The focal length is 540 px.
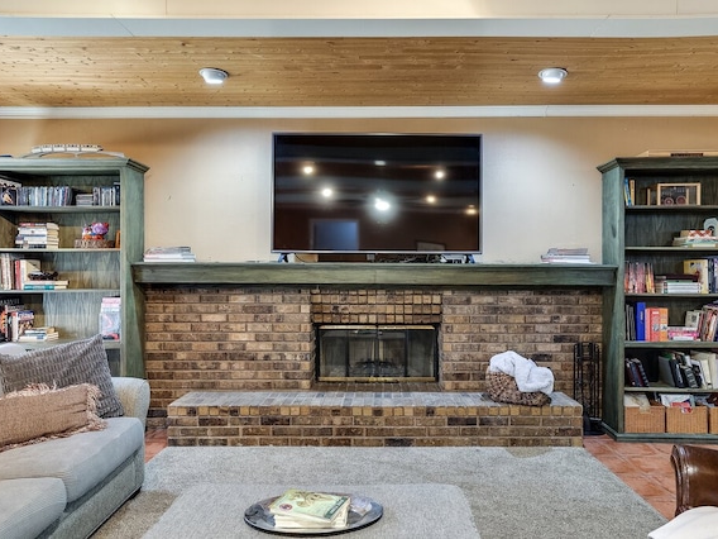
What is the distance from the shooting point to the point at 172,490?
2963 mm

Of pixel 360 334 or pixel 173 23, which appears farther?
pixel 360 334

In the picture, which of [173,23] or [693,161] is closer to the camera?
[173,23]

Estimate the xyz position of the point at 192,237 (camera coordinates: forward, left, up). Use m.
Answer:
(4.23, 1.29, 0.25)

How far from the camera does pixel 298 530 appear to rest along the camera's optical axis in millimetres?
1732

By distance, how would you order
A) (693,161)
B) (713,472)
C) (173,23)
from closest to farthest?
(713,472)
(173,23)
(693,161)

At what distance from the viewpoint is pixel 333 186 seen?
4.05m

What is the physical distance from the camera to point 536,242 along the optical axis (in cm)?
416

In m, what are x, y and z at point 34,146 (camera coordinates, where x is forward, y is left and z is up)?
(4.24, 2.51, 0.96)

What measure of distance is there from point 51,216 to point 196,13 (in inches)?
100

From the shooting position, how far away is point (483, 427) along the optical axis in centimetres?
367

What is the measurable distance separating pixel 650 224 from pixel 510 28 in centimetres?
230

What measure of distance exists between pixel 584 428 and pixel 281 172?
2.91 m

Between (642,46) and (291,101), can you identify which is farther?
(291,101)

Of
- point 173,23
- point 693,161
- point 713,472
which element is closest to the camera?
point 713,472

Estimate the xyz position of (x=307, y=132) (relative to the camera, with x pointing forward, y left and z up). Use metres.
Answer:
(4.09, 0.38, 1.03)

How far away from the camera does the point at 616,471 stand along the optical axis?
3267 mm

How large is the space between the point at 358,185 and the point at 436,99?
843 mm

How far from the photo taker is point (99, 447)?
239 cm

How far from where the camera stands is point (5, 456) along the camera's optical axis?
7.34 ft

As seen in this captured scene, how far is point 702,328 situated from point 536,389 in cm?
138

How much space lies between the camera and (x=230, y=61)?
3.25 m

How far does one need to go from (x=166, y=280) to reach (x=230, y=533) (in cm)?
257
